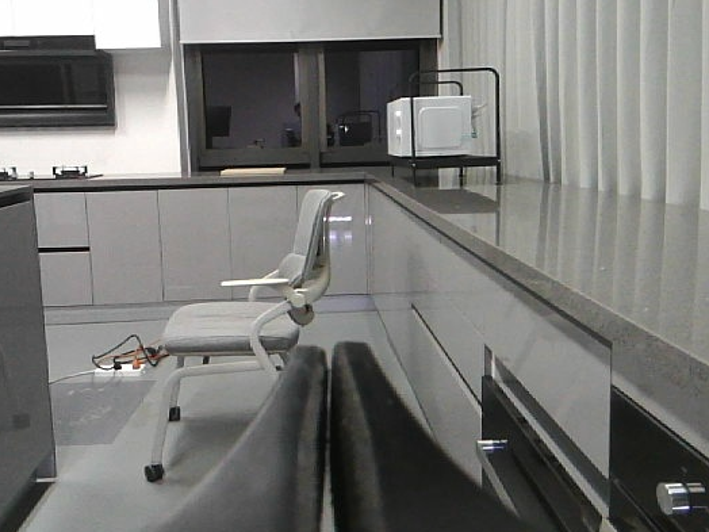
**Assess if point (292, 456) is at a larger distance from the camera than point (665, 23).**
no

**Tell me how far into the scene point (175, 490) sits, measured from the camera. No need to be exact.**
roughly 2.0 meters

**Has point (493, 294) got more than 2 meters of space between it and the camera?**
no

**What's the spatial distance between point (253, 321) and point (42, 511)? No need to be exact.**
roughly 0.8 meters

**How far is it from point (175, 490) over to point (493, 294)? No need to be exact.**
roughly 1.2 meters

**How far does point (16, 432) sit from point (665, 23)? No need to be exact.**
roughly 2.1 meters

